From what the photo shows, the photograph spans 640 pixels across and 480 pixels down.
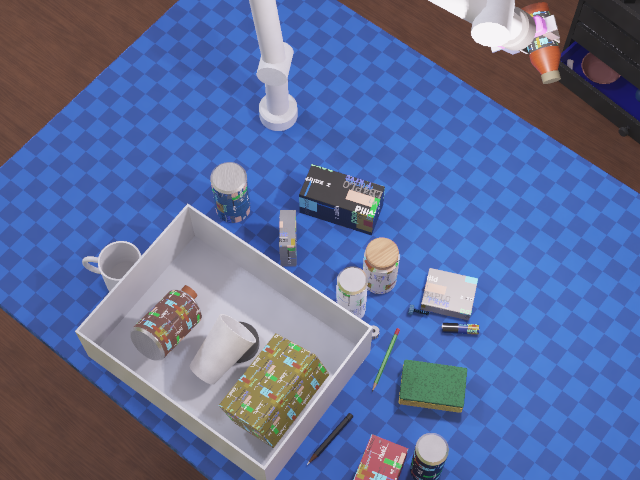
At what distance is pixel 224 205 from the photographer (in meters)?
2.029

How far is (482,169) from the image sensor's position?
7.031 ft

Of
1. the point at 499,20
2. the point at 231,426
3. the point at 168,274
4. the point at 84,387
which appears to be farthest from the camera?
the point at 84,387

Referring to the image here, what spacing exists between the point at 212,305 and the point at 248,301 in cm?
6.5

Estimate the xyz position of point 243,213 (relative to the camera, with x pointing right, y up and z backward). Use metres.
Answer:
(-0.142, 0.049, -2.071)

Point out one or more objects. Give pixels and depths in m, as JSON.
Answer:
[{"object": "cup", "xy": [221, 349], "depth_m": 1.888}]

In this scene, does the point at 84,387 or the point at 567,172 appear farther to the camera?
the point at 84,387

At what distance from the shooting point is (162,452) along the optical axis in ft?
8.595

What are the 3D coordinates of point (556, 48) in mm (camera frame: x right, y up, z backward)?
(387, 314, -1824)

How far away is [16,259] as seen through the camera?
2061 mm

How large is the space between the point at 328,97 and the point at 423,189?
276mm

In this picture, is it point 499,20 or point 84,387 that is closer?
point 499,20

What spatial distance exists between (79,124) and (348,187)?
56.1 cm

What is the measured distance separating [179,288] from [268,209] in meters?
0.228

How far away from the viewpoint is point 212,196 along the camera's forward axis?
6.951 feet

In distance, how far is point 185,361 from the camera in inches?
77.54

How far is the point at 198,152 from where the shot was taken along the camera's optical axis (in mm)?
2161

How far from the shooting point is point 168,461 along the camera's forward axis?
2610 mm
